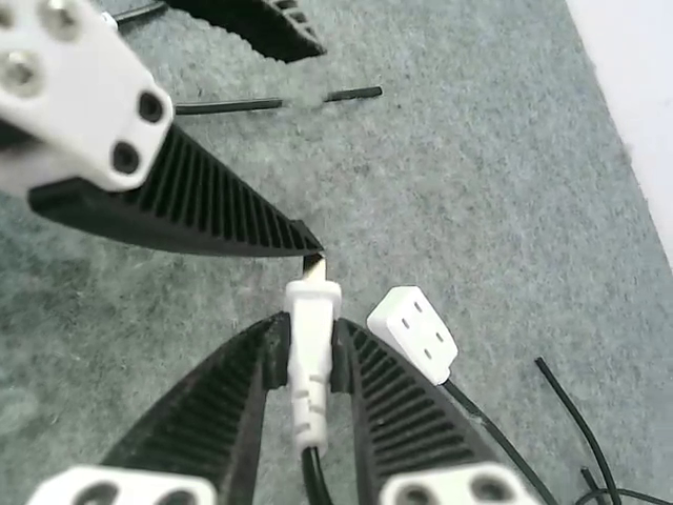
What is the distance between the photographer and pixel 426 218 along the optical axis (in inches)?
11.55

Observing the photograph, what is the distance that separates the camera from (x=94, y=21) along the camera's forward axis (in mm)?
69

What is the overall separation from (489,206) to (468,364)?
0.353 feet

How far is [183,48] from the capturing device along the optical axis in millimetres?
240

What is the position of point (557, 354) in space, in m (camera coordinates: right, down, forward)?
(0.143, 0.068, 0.323)

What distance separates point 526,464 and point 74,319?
0.253 m

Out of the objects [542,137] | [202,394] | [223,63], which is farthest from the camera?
[542,137]

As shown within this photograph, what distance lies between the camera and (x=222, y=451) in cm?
8.0

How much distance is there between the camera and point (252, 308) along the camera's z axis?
9.05 inches

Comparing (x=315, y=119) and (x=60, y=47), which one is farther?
(x=315, y=119)

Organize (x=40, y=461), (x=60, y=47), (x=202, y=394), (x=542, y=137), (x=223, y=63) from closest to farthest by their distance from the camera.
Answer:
(x=60, y=47), (x=202, y=394), (x=40, y=461), (x=223, y=63), (x=542, y=137)

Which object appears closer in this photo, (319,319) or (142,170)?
(142,170)

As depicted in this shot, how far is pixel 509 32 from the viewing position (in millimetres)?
372

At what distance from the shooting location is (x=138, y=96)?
0.077m

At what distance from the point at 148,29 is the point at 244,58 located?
1.89 inches

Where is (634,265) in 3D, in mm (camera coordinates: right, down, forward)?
(234, 10, 387)

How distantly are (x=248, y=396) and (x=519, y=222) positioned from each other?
0.281 metres

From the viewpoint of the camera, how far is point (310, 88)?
272 mm

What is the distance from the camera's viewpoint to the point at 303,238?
12.5 cm

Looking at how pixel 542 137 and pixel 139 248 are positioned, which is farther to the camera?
pixel 542 137

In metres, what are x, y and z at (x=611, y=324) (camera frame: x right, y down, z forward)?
(0.198, 0.053, 0.356)

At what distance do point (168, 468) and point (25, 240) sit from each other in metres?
0.160

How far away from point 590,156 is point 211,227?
37.7 centimetres
